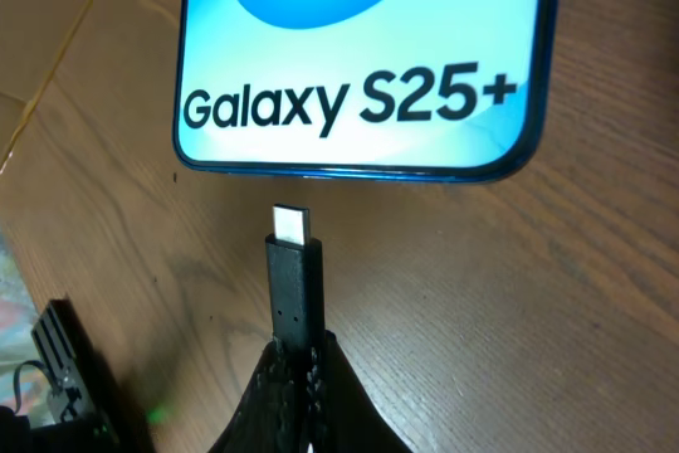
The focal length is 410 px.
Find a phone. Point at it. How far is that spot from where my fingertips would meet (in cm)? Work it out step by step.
Where the fingertips would meet: pixel (289, 374), depth ≈ 9.5 cm
Phone: pixel (340, 88), depth ≈ 7.3 cm
Ahead = object depth - fingertip depth = 7.3 - 9.5 = -2.2 cm
Right of the fingertips ≈ 0.9 cm
Down from the fingertips ≈ -5.9 cm
Distance = √(ahead² + right² + down²) = √((-2.2)² + 0.9² + (-5.9)²) = 6.4 cm
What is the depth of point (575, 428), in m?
0.24
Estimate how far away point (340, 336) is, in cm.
33.0
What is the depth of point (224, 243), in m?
0.42
